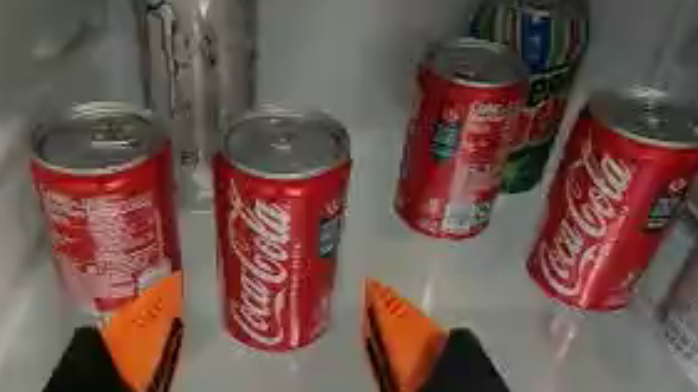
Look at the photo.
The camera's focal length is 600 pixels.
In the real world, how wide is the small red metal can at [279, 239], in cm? 5.1 cm
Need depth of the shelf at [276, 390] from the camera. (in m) 0.268 m
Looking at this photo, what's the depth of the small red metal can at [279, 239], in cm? 23.6 cm
